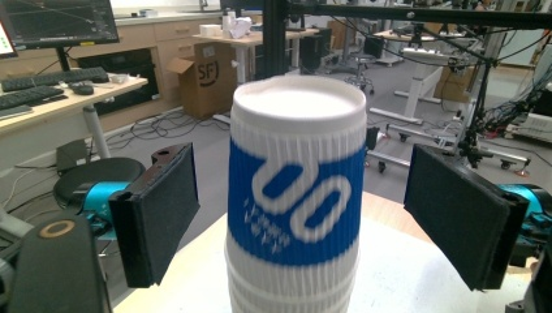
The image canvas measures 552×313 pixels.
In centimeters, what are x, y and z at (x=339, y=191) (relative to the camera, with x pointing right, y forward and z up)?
(2.6, 11.8, -1.4)

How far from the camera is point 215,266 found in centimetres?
48.8

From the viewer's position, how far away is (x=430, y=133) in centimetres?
236.4

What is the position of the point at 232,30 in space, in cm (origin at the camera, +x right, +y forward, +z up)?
(-31.8, 204.7, 91.1)

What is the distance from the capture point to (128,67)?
233.2cm

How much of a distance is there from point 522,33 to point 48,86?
5.71 m

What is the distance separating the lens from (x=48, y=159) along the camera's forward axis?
1963 mm

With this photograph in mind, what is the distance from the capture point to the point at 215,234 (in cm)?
55.5

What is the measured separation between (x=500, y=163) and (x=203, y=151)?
2.13m

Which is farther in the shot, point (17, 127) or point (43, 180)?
point (43, 180)

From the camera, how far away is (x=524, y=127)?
7.447 feet

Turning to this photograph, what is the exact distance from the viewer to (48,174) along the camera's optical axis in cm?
181.0

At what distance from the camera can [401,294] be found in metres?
0.45

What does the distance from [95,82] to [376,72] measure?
12.097ft

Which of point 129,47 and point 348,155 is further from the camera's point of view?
point 129,47

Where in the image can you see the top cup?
[296,196]

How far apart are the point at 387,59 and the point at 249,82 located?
309.3 centimetres

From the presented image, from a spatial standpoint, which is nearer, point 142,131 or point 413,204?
point 413,204
